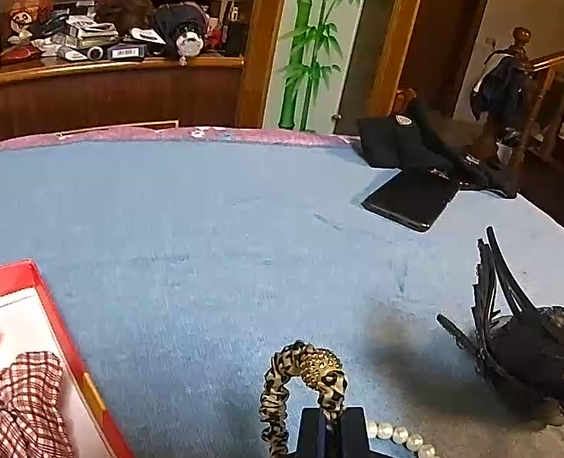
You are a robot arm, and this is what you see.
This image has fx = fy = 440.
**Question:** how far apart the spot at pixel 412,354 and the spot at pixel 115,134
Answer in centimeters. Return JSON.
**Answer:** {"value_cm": 46.5}

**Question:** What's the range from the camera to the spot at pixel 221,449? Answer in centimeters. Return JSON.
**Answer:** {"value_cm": 19.5}

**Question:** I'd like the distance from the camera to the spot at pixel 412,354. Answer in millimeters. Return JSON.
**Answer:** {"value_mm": 274}

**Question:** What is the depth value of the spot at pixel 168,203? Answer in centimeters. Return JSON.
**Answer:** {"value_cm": 40.5}

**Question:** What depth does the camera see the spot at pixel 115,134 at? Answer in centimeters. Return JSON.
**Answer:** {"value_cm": 54.5}

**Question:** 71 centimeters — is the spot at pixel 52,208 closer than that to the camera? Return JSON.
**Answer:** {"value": true}

